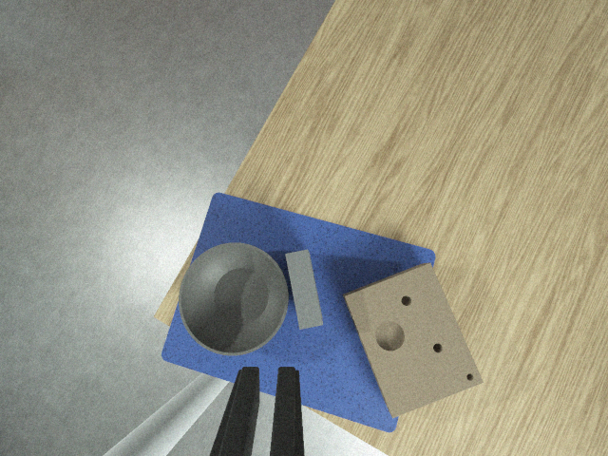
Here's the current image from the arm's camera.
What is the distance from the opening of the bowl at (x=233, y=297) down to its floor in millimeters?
51
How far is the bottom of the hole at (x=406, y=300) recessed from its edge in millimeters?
18
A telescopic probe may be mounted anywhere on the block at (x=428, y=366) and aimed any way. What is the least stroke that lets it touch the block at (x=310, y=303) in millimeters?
39
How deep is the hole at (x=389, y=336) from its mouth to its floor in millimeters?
9
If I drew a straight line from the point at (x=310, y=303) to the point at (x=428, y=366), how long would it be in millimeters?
195
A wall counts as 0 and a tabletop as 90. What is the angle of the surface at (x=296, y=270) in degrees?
90
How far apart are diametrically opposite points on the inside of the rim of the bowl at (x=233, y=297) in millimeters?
156
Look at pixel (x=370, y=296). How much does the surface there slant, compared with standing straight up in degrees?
90
